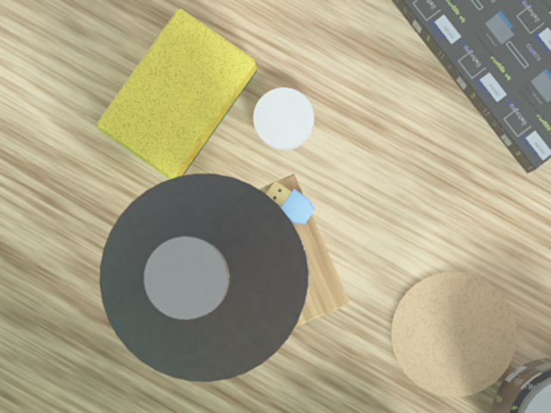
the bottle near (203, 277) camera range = 481 millimeters
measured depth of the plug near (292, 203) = 785 millimeters
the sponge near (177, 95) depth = 937 millimeters
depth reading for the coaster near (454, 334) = 955 millimeters
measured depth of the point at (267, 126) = 952 millimeters
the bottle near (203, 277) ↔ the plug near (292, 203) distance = 307 millimeters
